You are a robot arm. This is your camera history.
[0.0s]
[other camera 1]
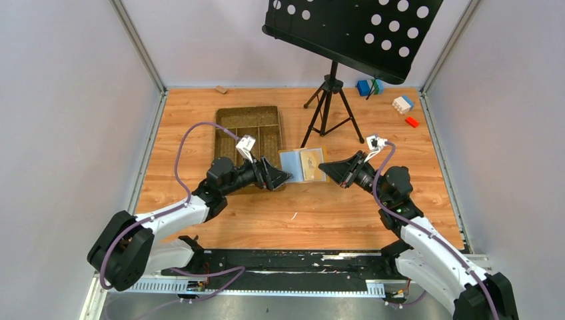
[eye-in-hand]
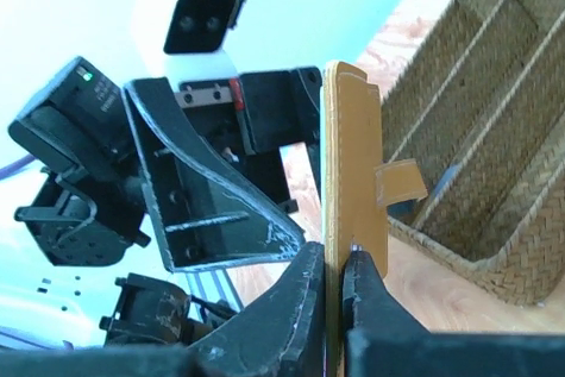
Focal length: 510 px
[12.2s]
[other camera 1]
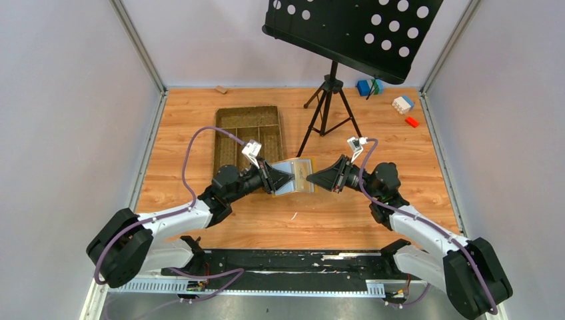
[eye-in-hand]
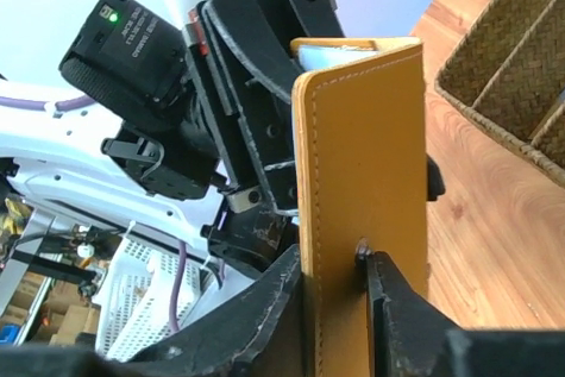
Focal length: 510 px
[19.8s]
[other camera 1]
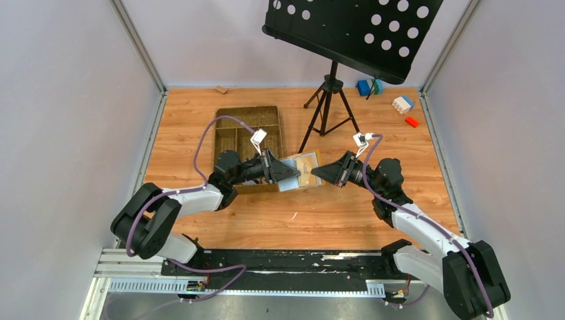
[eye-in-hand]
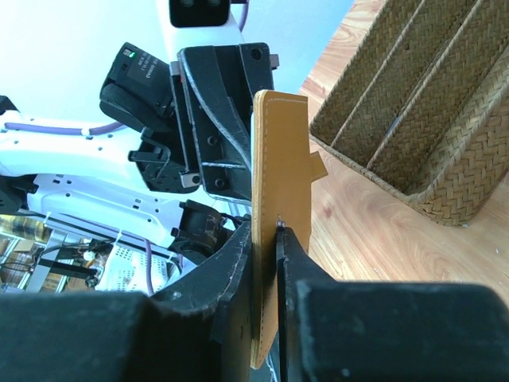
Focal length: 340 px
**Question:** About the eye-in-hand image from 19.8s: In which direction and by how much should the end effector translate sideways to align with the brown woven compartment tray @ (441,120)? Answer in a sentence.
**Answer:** I'd say 169mm right.

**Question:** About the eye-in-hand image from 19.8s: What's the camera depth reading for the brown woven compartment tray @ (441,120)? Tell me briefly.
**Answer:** About 348mm from the camera.

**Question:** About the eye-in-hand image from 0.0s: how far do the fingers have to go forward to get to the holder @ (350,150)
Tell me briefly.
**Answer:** 8mm along the approach axis.

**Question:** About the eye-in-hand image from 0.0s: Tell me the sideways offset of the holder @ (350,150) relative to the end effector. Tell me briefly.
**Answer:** 4mm right or so.

